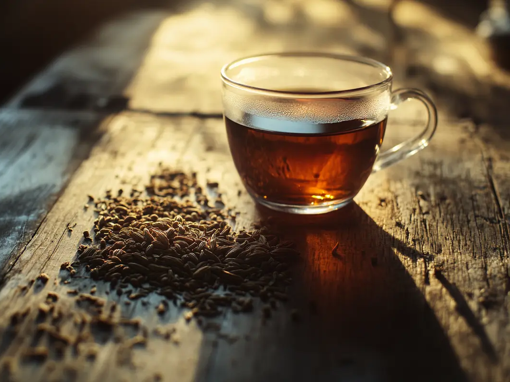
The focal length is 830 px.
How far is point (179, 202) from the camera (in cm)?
48.0
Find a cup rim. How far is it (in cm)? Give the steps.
Position in the image: (306, 55)
Edge pixels: (220, 73), (392, 74)
Span in pixels = √((392 - 220)² + (74 - 73)²) = 172 px
Real span ≈ 9.3 cm
Distance = focal length × real span / span in pixels = 830 × 9.3 / 172 = 44.9 cm
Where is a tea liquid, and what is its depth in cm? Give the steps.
Position in the image: (304, 158)
Edge pixels: (232, 158), (375, 158)
Span in pixels = 375 - 232 = 143 px
Real span ≈ 7.4 cm
Distance = focal length × real span / span in pixels = 830 × 7.4 / 143 = 43.0 cm
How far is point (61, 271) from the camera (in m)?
0.410
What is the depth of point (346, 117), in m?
0.422
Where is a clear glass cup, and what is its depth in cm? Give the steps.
Position in the image: (312, 126)
Edge pixels: (226, 128), (436, 121)
Span in pixels = √((436 - 226)² + (128 - 121)²) = 210 px
Real span ≈ 11.0 cm
Distance = focal length × real span / span in pixels = 830 × 11.0 / 210 = 43.5 cm
